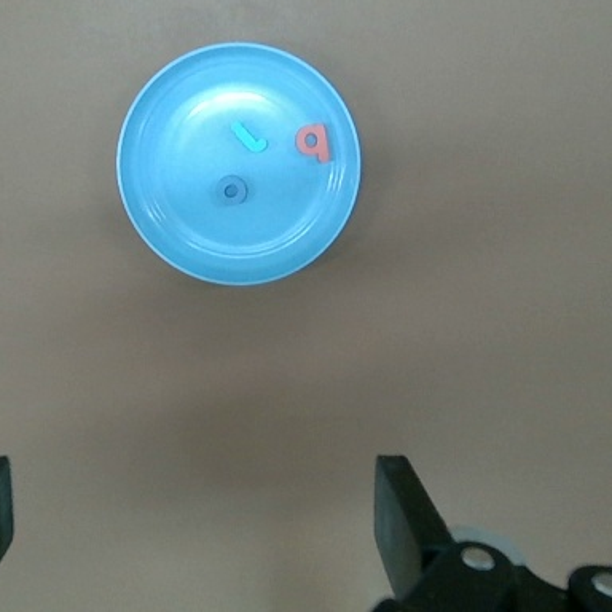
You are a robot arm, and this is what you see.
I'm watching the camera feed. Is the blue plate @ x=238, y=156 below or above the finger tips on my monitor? above
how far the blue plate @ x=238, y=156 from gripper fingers 37.6 centimeters
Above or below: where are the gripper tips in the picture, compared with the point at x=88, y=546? above
